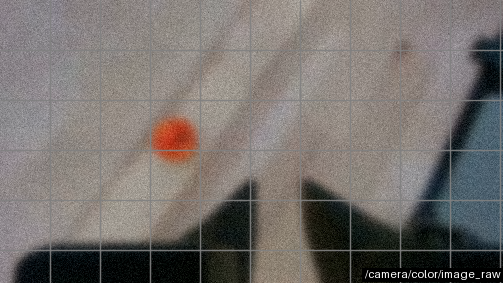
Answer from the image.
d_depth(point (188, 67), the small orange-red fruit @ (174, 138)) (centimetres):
3.2
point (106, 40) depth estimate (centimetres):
19.5
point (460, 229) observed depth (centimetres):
19.0
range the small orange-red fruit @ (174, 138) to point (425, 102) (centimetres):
24.0
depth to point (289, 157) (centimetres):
21.3
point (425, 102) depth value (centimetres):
24.9
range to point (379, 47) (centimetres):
24.6
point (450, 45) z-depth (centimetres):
26.6
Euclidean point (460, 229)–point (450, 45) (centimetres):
19.2
